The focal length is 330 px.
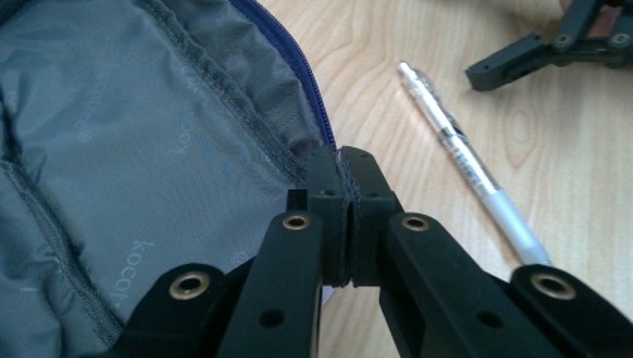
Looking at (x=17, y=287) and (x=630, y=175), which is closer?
(x=17, y=287)

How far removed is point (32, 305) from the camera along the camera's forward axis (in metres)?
0.12

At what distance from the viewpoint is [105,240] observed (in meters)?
0.14

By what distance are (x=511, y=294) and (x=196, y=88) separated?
0.17m

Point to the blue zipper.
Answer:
[314,88]

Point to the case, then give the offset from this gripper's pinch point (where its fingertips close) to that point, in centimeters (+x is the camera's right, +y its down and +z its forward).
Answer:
(188,148), offset (-7.1, -1.1, 6.0)

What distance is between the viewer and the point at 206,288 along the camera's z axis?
0.06 m

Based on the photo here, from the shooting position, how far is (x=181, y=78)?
0.599ft

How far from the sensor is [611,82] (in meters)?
0.22

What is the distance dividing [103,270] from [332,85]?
0.488 feet

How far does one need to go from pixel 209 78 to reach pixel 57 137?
0.08 m

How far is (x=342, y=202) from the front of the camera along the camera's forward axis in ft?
0.28

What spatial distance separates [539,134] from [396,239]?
17.6 cm

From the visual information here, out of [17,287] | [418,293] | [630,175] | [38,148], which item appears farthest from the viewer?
[630,175]

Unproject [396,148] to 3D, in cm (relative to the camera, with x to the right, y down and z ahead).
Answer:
(4.5, -1.7, 18.1)

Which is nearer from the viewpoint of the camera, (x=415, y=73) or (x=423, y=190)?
(x=423, y=190)

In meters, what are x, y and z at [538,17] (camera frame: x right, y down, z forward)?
(0.173, -0.127, 0.251)

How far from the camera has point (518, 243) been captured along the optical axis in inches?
6.21

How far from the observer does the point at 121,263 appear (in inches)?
5.24
